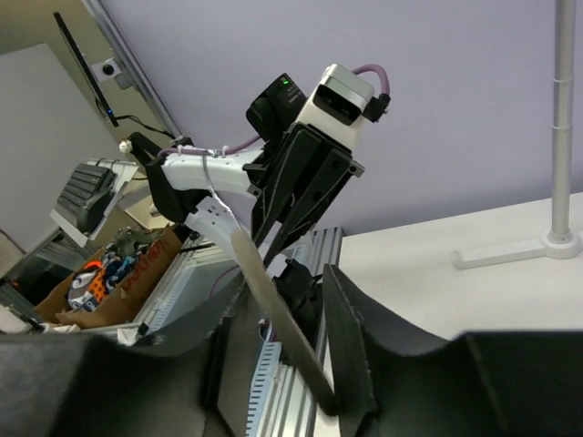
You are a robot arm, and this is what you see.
Depth to the spot at (42, 370), please. I need it in meters.
Answer: 0.032
What's the depth of the spot at (85, 213) in this frame? I need it in meters.
Answer: 0.688
How far off is the spot at (543, 236) from whoever took this picture? I need it in meters.
Answer: 0.647
Which is at less depth: the spot at (248, 129) or the spot at (353, 408)?
Answer: spot at (353, 408)
camera to the spot at (270, 391) distance pls
I need it in meters.
Answer: 0.641
Estimate the distance from the camera to the spot at (150, 16). I need it in meters.
Answer: 0.723
